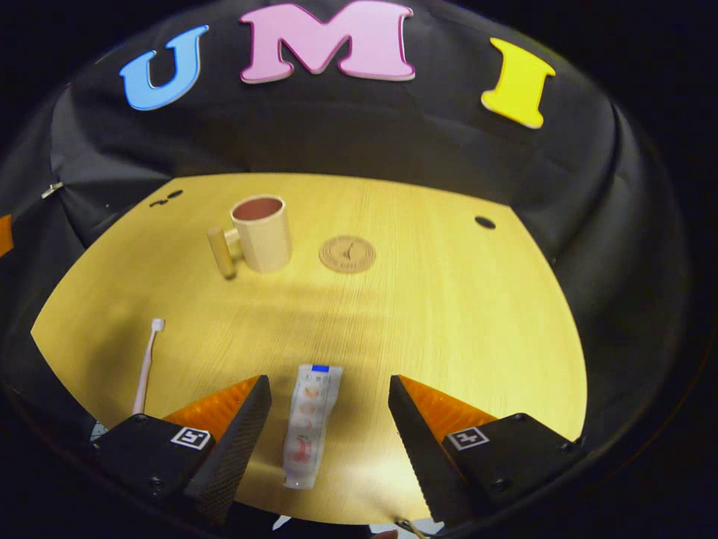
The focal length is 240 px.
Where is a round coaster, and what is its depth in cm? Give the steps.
Location: (347, 253)
Endpoints: (318, 254), (375, 254)
Size in pixels = 375 - 318 = 57 px
Real size ≈ 9.5 cm
Distance from the camera = focal length · real size / size in pixels = 240 · 9.5 / 57 = 40.0 cm
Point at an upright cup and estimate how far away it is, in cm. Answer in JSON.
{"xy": [261, 232], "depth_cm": 30.1}
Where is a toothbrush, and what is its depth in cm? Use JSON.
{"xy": [146, 364], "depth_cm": 22.9}
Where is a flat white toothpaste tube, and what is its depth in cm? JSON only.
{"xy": [310, 423], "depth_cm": 19.6}
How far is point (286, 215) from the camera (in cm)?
31.5
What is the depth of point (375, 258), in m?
0.388
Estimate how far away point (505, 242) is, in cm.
42.2
